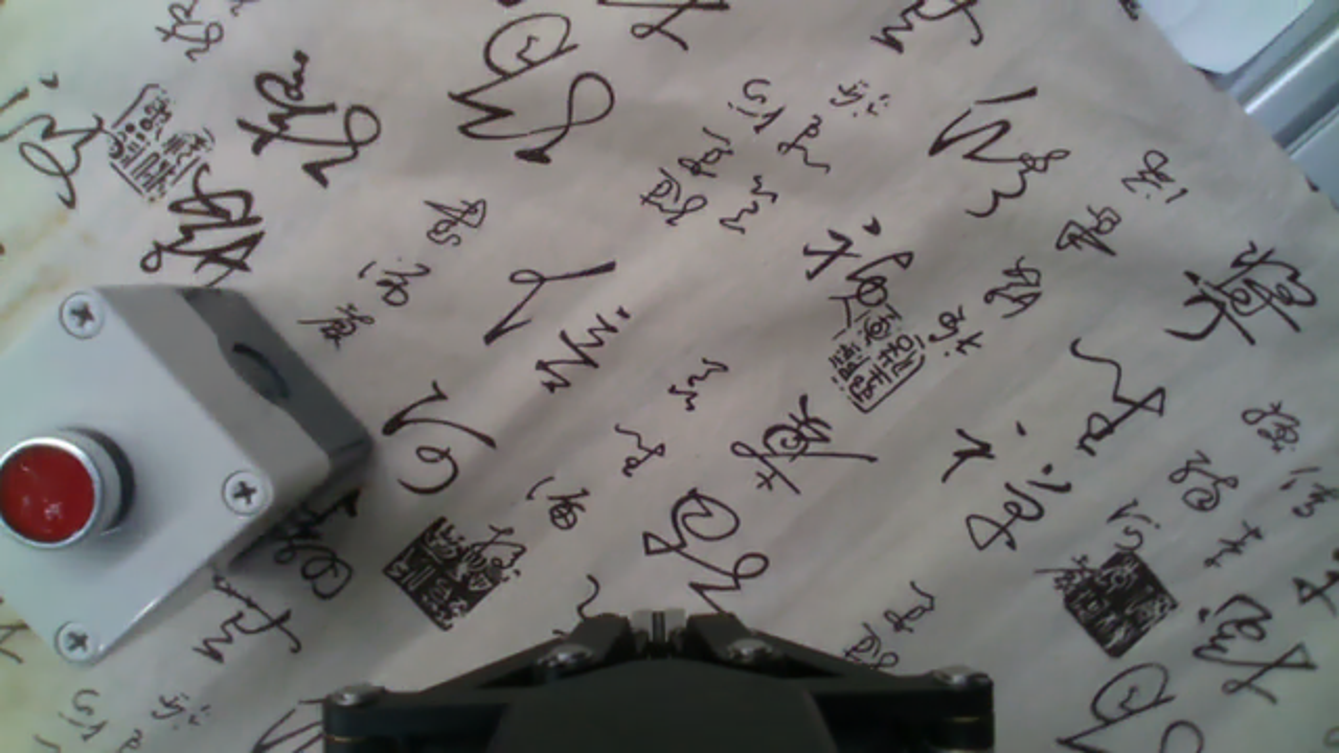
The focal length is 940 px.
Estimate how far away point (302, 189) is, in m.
0.313
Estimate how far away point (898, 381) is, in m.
0.321
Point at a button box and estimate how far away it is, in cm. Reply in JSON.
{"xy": [145, 471], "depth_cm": 23.9}
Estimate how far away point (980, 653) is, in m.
0.328
